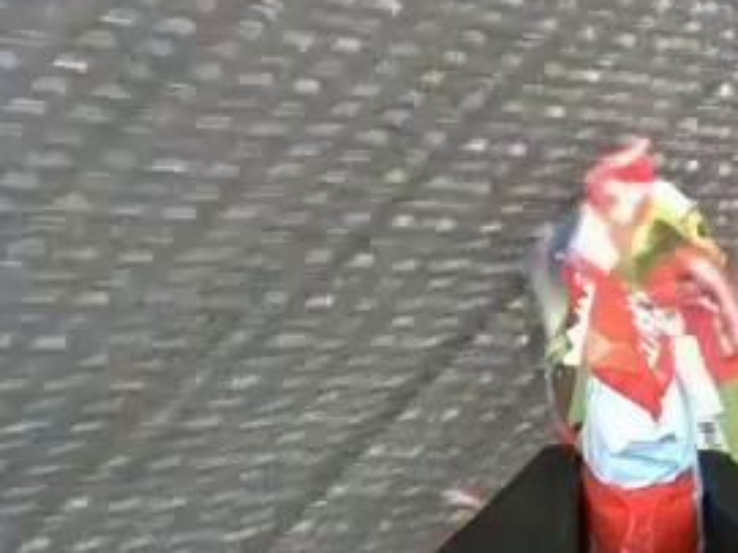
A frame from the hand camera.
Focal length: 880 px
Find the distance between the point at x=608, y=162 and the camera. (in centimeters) 17.0 centimeters
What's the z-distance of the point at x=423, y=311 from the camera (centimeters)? 17.8 centimeters
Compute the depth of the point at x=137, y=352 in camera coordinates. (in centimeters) 17.0 centimeters
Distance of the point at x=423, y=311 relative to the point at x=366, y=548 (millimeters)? 52 millimeters
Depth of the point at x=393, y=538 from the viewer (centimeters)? 18.6 centimeters
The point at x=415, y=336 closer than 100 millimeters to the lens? No
